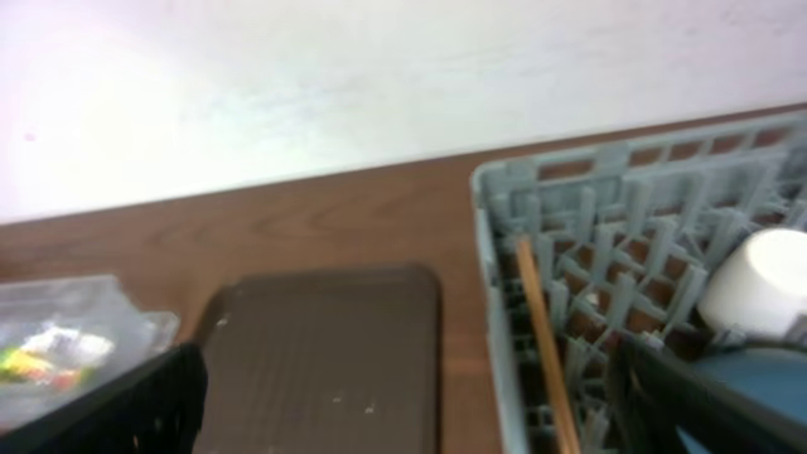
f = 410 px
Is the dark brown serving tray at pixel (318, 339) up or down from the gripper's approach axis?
down

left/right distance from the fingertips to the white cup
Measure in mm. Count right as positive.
267

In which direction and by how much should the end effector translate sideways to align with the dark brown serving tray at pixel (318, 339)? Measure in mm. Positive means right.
-95

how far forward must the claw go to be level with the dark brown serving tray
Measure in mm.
298

